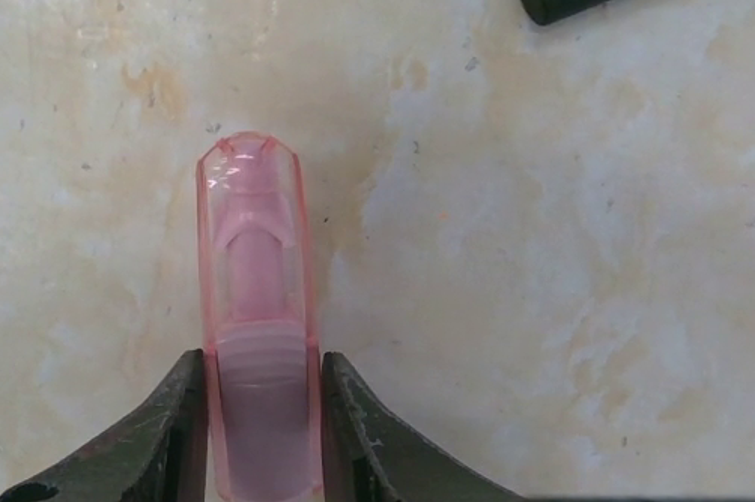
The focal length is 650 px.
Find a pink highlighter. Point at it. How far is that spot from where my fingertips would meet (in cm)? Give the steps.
Where the fingertips would meet: pixel (268, 368), depth ≈ 14.9 cm
Pink highlighter: pixel (251, 214), depth ≈ 12.5 cm
Forward = object depth - fingertip depth = 12.5 - 14.9 = -2.4 cm
Right of the fingertips ≈ -0.3 cm
Down from the fingertips ≈ -3.3 cm
Distance = sqrt(forward^2 + right^2 + down^2) = sqrt((-2.4)^2 + (-0.3)^2 + (-3.3)^2) = 4.1 cm
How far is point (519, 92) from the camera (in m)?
0.151
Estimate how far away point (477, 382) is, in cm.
16.9
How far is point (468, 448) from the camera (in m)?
0.174
